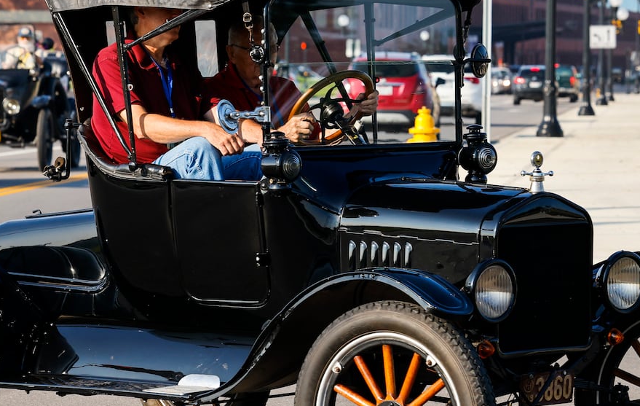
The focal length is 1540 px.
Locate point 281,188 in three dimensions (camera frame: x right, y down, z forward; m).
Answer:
(-0.13, -0.05, 5.28)

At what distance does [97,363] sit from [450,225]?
58.8 inches

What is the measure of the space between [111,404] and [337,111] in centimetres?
209

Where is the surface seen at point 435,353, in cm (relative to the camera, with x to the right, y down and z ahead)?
(35, 45, 463)

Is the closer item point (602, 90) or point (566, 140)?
point (566, 140)

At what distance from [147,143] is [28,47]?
17851 mm

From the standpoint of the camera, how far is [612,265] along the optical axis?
17.4 ft

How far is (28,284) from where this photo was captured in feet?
19.6

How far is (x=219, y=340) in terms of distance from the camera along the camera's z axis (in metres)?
5.54

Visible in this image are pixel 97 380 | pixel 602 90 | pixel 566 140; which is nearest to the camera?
pixel 97 380

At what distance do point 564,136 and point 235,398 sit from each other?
28.1 meters

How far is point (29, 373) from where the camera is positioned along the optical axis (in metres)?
5.73

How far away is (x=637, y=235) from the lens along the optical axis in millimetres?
13305

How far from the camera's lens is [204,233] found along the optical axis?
559cm

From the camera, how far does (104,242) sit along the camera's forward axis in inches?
233

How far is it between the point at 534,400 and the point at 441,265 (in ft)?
1.75

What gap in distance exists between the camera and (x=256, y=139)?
5.64m

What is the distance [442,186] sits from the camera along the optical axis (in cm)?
535

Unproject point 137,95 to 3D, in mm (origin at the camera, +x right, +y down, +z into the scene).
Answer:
(-697, -408, 5864)

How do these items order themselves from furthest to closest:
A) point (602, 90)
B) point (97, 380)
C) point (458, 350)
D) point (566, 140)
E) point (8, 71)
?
point (602, 90) > point (566, 140) > point (8, 71) > point (97, 380) > point (458, 350)

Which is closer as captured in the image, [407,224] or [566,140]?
[407,224]

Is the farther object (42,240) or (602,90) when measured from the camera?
(602,90)

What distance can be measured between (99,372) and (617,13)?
5866cm
